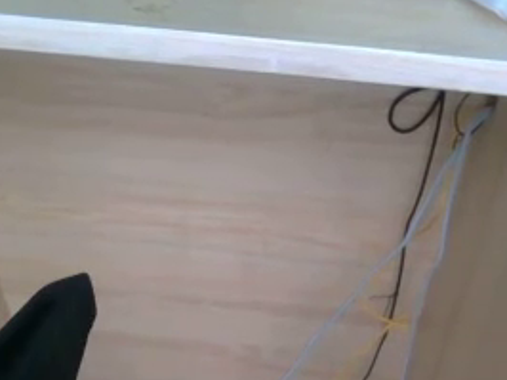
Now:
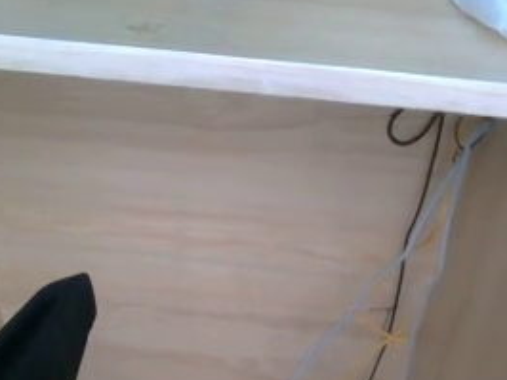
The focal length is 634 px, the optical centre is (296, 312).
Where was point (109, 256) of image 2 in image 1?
[114, 245]
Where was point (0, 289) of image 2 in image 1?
[5, 278]
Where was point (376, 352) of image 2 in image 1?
[377, 339]
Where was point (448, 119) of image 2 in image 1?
[448, 105]
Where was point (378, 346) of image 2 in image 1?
[379, 333]
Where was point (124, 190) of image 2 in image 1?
[128, 178]
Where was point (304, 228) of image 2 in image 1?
[305, 215]
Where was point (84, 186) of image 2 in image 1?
[88, 174]
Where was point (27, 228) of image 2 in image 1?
[32, 216]
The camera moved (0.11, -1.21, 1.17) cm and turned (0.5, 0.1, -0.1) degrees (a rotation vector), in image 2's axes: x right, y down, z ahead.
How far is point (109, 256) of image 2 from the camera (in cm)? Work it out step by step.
In image 1: (114, 245)
Lens distortion: small
Without the rotation = (114, 245) rotated by (-0.5, -0.1, 0.1) degrees = (113, 250)
Parallax in y = 250 - 256 = -6 px, too small to triangulate
Depth by eye ~ 104.5 cm
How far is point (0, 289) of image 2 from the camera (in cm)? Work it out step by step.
In image 1: (5, 278)
Lens distortion: small
Without the rotation = (5, 278) rotated by (-0.5, -0.1, 0.1) degrees = (4, 283)
Parallax in y = 283 - 289 = -6 px, too small to triangulate
Depth by eye ~ 110.5 cm
